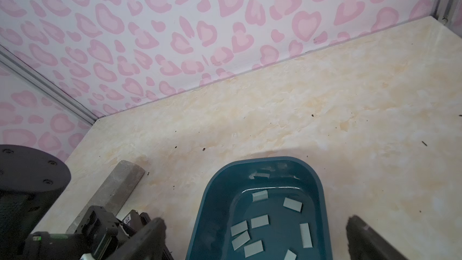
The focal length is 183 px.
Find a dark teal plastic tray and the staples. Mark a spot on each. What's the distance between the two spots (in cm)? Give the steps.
Dark teal plastic tray: at (264, 160), depth ≈ 26.0 cm
Staples: at (259, 221), depth ≈ 26.8 cm
Difference in the image plane ≈ 8.5 cm
Depth difference = 26.8 - 26.0 = 0.8 cm
Total distance = √(difference in the image plane² + depth difference²) = √(8.5² + 0.8²) = 8.5 cm
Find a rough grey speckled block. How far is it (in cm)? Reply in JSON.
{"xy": [119, 185], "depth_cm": 39.0}
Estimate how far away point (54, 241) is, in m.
0.182
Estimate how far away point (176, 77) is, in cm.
61.6
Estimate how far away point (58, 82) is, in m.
0.659
